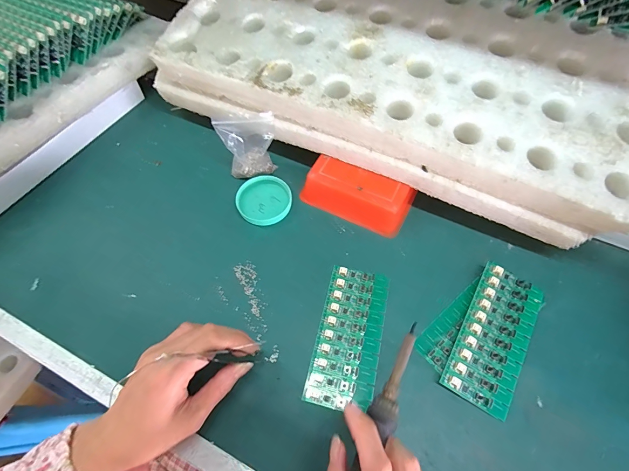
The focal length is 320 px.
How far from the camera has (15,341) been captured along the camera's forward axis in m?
0.324

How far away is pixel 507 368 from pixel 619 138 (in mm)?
240

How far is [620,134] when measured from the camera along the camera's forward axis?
1.012ft

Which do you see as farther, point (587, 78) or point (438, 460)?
point (587, 78)

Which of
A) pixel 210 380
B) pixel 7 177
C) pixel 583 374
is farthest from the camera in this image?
pixel 7 177

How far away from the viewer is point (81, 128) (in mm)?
437

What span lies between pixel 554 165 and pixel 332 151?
218 millimetres

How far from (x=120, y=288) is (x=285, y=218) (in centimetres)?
19.9

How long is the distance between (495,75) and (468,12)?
10.0 cm

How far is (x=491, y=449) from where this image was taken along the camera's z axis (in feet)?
0.920

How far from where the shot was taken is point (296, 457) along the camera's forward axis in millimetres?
280

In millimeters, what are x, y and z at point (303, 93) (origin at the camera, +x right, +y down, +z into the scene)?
(-12, -153, 349)

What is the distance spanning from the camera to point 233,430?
28.8 centimetres

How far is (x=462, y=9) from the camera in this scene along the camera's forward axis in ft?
1.249

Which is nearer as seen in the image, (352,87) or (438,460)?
(438,460)

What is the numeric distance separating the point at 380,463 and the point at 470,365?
0.146m

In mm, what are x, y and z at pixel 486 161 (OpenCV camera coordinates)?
(161, -69, 304)

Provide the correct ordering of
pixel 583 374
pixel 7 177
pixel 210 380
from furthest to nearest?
pixel 7 177
pixel 583 374
pixel 210 380

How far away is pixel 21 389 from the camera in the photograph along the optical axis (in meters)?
0.505

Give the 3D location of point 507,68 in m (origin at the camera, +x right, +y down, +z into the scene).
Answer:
(0.203, -0.175, 0.340)

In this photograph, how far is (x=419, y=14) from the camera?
0.381 meters

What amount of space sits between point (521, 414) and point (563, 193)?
20.2 cm
